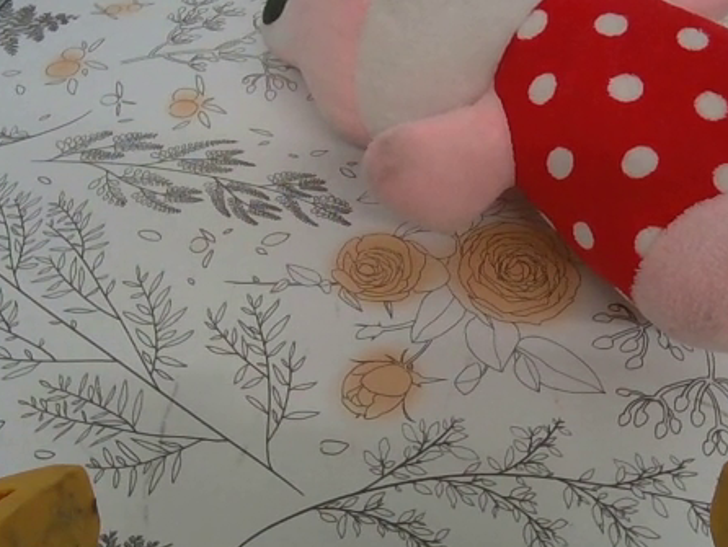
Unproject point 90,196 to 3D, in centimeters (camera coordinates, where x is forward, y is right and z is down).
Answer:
(21.7, -9.1, -2.6)

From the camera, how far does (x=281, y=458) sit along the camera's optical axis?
16.3cm

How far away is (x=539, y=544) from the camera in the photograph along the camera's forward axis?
149 millimetres

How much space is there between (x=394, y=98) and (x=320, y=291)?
6.0 centimetres

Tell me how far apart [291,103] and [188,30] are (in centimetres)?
6.9

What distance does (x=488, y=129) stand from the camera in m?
0.17

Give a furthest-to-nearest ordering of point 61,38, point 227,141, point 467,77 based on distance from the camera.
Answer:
point 61,38 > point 227,141 > point 467,77

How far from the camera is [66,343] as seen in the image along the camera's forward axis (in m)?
0.18

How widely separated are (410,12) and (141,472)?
0.14 m

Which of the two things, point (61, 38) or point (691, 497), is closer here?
point (691, 497)

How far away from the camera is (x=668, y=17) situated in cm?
16.0

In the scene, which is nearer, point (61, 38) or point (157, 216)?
point (157, 216)

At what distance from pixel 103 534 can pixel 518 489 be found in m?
0.10

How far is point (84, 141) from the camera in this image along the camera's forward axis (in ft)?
0.77

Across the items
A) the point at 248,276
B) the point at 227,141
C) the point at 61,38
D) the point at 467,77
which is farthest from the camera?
the point at 61,38

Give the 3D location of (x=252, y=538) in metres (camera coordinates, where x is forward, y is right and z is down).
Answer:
(0.152, -0.026, 0.062)

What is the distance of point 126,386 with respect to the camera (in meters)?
0.18

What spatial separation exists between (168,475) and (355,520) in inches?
1.86

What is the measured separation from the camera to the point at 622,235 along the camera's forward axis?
0.15 m

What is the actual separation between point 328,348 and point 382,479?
40mm

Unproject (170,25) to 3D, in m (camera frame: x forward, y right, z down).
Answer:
(0.276, -0.083, -0.107)

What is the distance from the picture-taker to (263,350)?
182 mm

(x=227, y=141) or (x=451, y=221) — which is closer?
(x=451, y=221)
